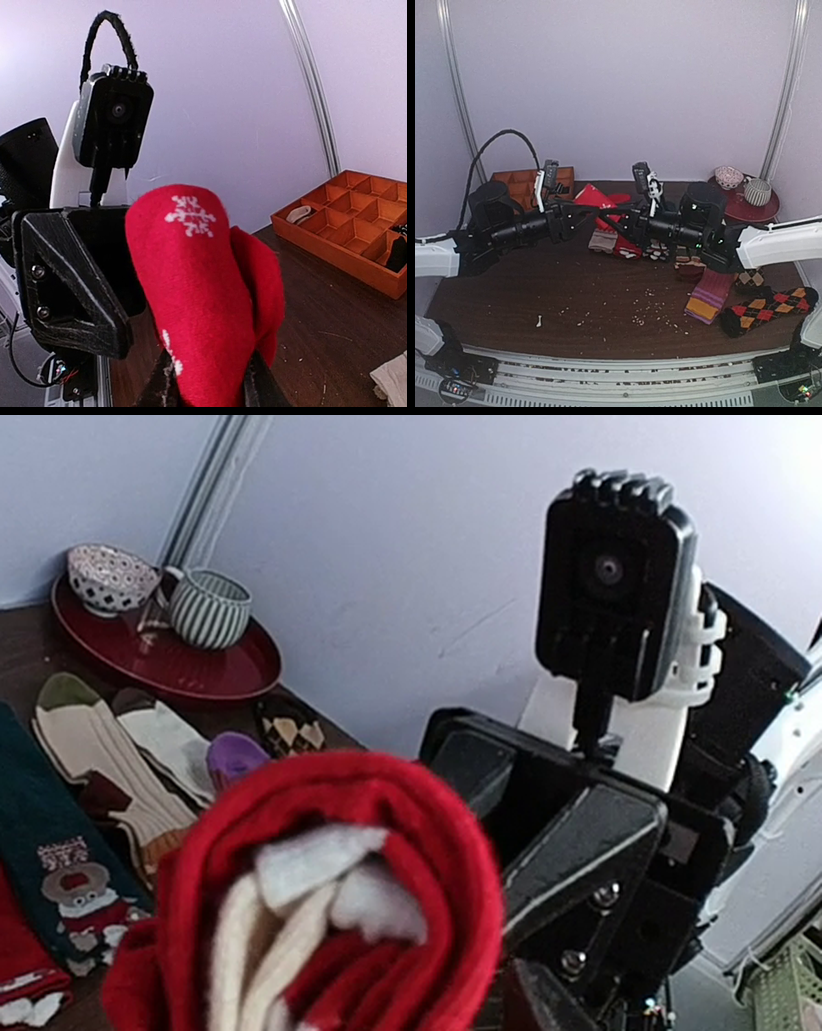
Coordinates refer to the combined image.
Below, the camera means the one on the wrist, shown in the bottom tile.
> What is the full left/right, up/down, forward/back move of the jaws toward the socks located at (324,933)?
left by 0.5 cm / up by 3.3 cm / back by 1.6 cm
